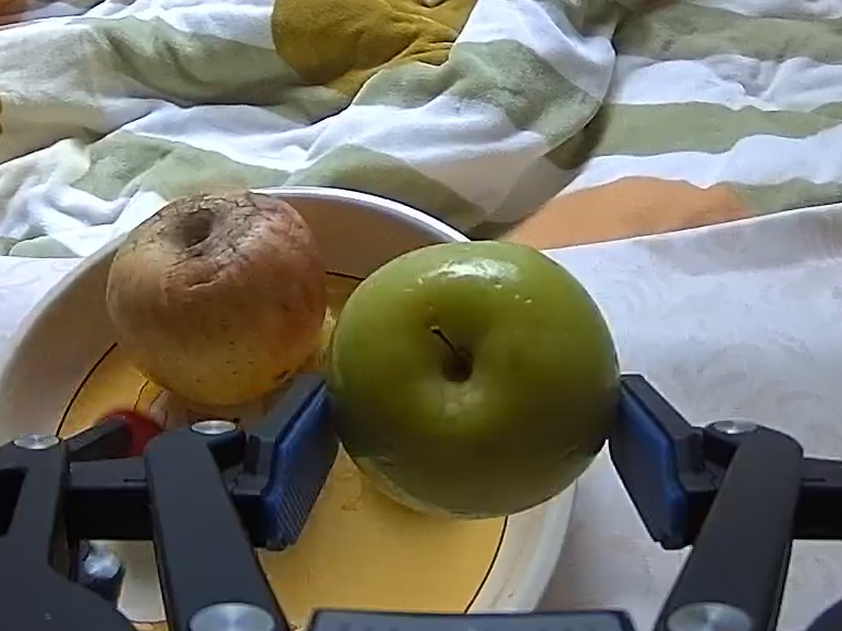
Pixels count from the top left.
2.5 centimeters: is the green apple at (474, 378) wider than that? -> yes
Which of the two, the green apple at (474, 378) or the floral tablecloth at (839, 313), is further from the camera? -> floral tablecloth
